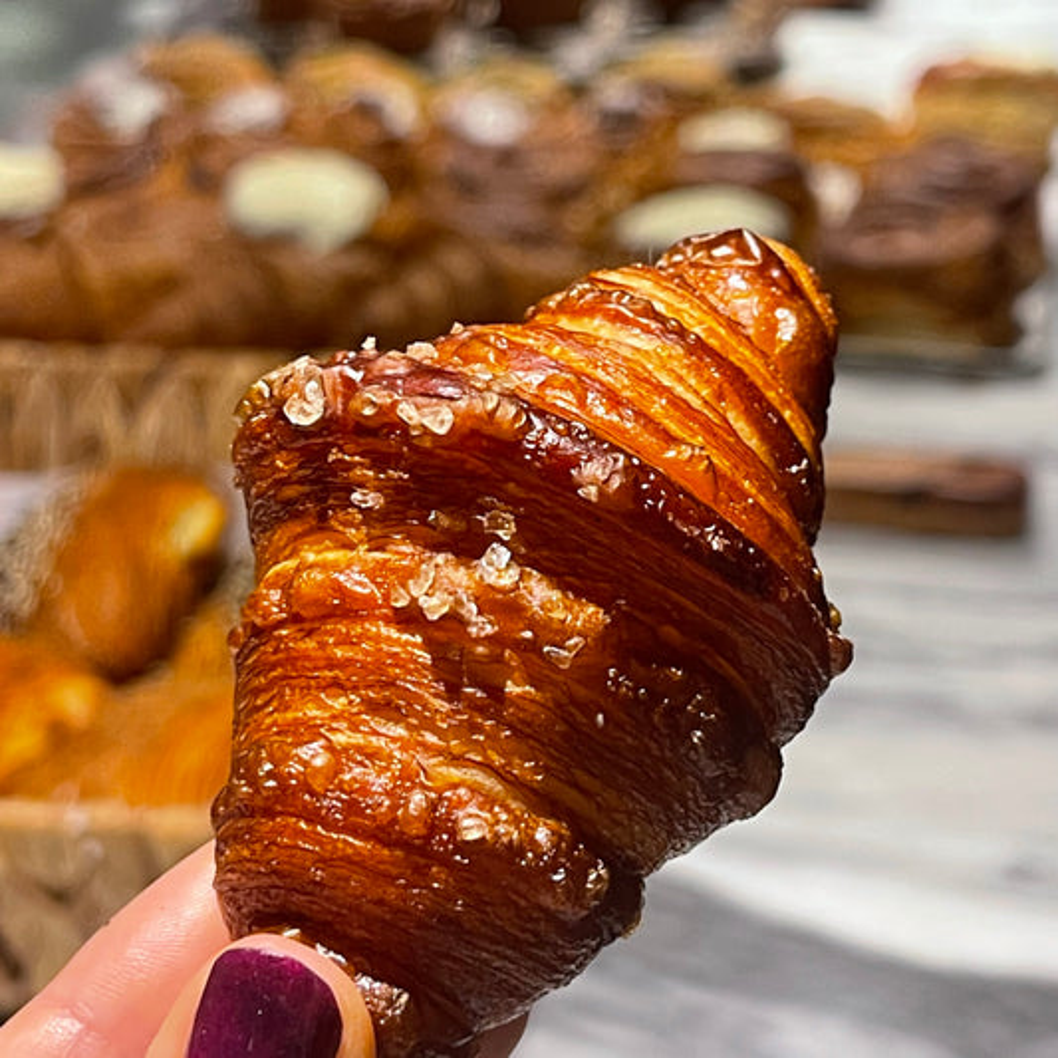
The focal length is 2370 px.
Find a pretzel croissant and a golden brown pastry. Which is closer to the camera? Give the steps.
Pretzel croissant: pixel (525, 624), depth ≈ 26.3 cm
Golden brown pastry: pixel (130, 568), depth ≈ 54.5 cm
Depths: 26.3 < 54.5
Answer: pretzel croissant
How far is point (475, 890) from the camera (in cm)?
25.9
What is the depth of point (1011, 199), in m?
0.661
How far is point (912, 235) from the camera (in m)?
0.654
